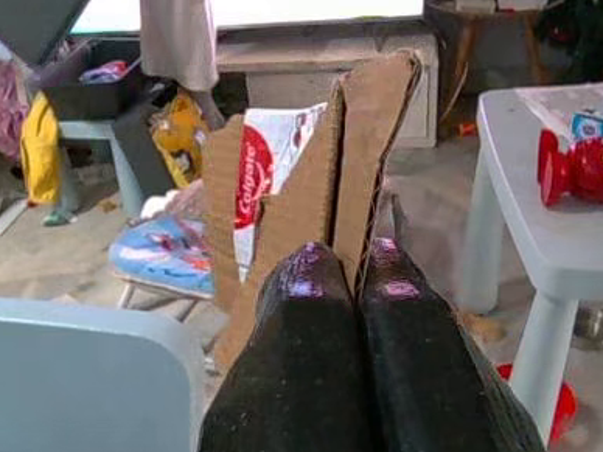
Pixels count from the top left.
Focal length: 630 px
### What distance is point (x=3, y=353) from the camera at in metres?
0.403

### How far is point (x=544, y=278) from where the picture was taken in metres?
0.698

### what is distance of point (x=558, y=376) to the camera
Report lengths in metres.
0.778

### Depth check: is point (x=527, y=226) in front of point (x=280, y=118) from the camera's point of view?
No

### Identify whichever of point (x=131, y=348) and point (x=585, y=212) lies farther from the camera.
point (x=585, y=212)

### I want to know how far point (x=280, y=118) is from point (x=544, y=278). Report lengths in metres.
0.591

